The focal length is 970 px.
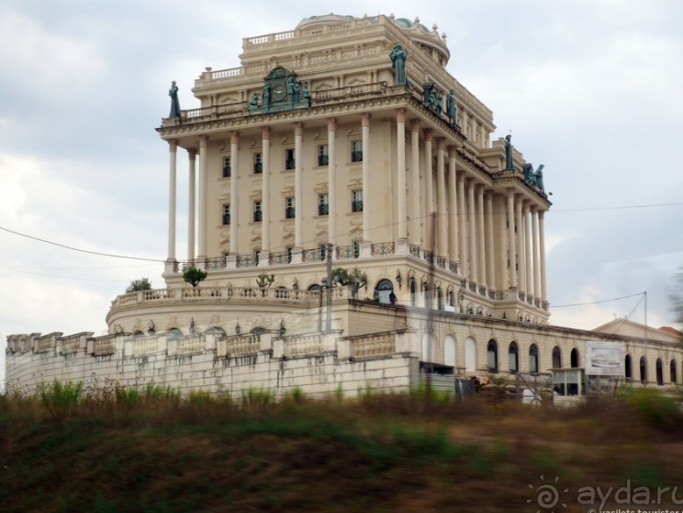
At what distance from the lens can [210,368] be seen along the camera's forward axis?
95.7 ft

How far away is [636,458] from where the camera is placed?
1080cm

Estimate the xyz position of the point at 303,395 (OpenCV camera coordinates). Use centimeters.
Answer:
(-74, 272, 1891)

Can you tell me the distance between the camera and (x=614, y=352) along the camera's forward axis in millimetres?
33249

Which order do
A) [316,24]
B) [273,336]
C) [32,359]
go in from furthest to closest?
[316,24]
[32,359]
[273,336]

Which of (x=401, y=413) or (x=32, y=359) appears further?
(x=32, y=359)

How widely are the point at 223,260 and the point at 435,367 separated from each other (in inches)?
1578

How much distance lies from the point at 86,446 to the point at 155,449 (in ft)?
8.33

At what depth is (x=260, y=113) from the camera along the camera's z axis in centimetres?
6638

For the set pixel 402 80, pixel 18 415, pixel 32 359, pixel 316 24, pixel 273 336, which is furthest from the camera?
pixel 316 24

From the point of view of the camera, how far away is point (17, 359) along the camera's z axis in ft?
142

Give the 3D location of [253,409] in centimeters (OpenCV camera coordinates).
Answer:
(-153, 265, 1684)

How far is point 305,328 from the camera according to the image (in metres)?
39.8

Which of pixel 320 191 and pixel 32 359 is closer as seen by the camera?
pixel 32 359

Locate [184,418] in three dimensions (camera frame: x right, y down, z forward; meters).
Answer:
(-2.74, 2.83, 16.92)

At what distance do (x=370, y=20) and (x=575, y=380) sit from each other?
4870 centimetres

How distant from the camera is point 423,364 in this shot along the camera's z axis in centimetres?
2575

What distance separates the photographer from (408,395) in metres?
16.3

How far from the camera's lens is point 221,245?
68.1 m

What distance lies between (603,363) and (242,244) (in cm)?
3729

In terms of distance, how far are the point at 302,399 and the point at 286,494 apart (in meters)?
5.14

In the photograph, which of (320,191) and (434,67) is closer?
(320,191)

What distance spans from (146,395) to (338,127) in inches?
1858
